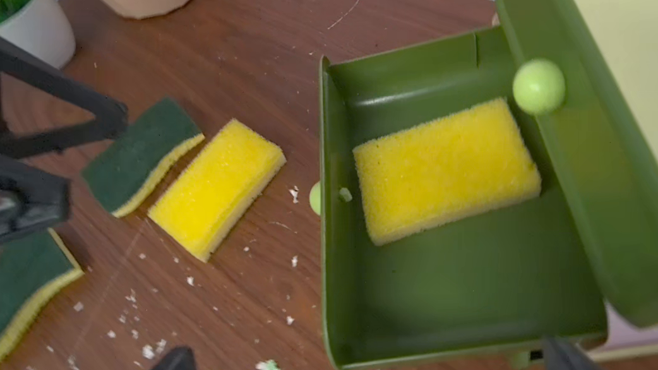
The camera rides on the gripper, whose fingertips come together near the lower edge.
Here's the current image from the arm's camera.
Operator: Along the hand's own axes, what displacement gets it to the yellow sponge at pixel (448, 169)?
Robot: Move 7cm right, 7cm down and 19cm forward.
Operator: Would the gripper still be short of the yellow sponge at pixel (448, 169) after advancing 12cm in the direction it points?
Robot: yes
